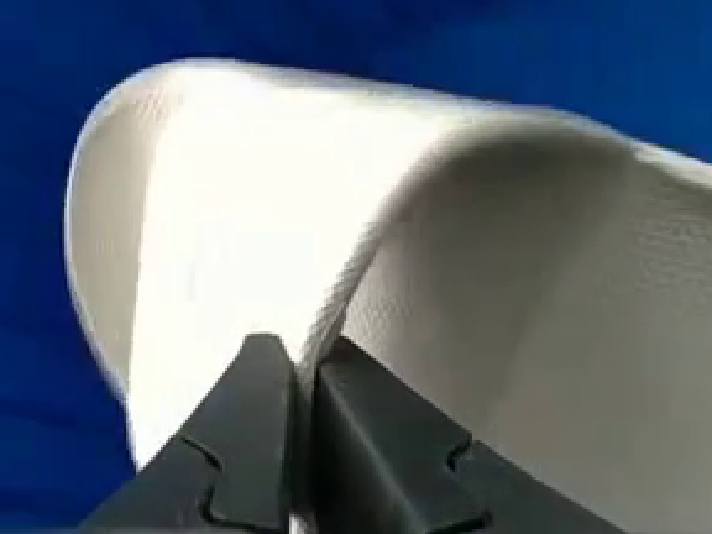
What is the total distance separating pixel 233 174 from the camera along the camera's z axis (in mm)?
136

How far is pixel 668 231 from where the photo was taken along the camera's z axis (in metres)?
0.138

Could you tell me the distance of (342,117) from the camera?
0.123m

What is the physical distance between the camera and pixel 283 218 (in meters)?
0.118

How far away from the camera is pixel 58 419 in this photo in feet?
0.967

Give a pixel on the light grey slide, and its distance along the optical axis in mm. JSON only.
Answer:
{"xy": [315, 322], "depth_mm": 99}

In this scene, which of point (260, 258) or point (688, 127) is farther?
point (688, 127)

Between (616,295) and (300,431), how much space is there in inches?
2.91

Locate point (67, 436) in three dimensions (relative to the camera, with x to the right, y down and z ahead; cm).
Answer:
(-11.1, 6.5, 29.8)

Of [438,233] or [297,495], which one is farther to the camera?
[438,233]

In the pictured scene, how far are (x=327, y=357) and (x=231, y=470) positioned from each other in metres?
0.031

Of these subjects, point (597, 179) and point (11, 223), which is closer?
point (597, 179)

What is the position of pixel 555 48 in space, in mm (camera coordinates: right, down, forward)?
(78, -87, 330)

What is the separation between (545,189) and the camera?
0.134m

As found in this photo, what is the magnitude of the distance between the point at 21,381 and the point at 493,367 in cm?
20.3

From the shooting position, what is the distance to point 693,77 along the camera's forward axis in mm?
301

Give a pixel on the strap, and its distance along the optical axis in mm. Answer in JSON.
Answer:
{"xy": [631, 258], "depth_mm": 141}

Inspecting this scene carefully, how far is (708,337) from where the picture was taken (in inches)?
5.73
